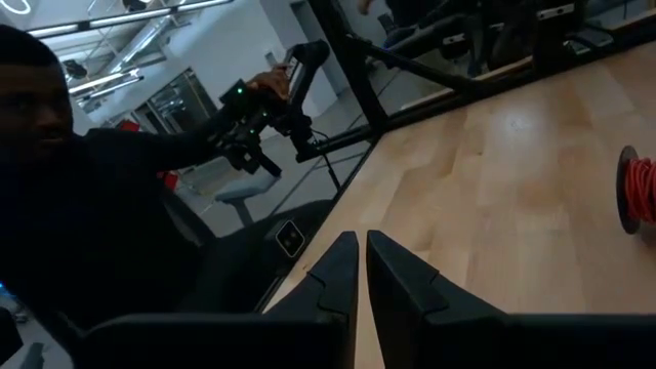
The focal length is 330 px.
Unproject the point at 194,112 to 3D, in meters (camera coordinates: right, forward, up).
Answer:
(-2.060, 5.015, 1.117)

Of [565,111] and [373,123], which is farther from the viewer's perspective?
[373,123]

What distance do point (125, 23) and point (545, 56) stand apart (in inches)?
167.58

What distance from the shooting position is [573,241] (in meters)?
0.282

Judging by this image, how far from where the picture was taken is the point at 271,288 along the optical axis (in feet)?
1.526

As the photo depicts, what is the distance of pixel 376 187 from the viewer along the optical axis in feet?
1.882

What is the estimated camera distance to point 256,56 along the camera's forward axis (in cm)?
499.0

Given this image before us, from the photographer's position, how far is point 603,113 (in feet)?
1.386

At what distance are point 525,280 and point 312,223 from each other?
13.11 inches

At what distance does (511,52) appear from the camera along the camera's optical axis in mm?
439

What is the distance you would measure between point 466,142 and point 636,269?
0.332 metres

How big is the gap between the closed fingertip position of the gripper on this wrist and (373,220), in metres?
0.374

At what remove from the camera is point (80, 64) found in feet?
14.981

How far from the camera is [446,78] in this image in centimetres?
68.8

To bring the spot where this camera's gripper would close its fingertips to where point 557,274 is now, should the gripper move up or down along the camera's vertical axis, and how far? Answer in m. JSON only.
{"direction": "down", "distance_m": 0.052}

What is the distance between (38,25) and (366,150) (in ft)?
12.977

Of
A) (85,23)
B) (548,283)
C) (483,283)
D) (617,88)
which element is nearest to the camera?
(548,283)

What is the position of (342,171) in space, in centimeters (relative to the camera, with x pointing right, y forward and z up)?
(2.8, 75.6, 3.3)

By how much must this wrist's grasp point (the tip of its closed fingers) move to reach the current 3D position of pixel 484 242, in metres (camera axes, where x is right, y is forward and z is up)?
(0.144, 0.225, -0.038)

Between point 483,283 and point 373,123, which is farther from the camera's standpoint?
point 373,123

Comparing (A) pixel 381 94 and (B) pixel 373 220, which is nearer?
(B) pixel 373 220

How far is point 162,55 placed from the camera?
478.5 centimetres

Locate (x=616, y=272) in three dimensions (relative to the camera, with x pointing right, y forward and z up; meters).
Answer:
(0.210, 0.242, -0.063)

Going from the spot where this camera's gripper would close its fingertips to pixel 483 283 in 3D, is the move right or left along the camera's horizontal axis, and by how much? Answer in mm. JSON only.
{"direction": "right", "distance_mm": 124}

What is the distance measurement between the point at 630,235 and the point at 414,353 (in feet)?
0.983

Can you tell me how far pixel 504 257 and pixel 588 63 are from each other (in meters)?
0.483

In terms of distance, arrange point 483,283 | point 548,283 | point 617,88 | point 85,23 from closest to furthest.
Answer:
1. point 548,283
2. point 483,283
3. point 617,88
4. point 85,23
